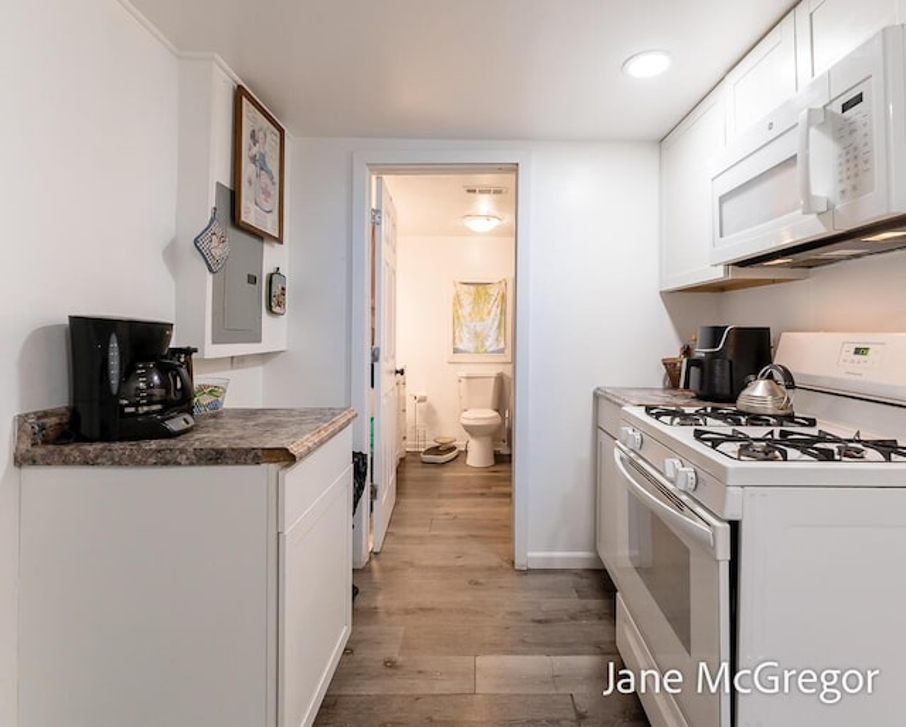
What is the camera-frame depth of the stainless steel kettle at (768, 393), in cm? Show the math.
Opposite edges: (735, 402), (792, 402)
True span across the view ≈ 18.6 cm
Span in pixels = 792 - 735 = 57 px
Focal length ≈ 450 px
Distance from the camera = focal length * true span / span in pixels = 450 * 18.6 / 57 = 146.8 cm
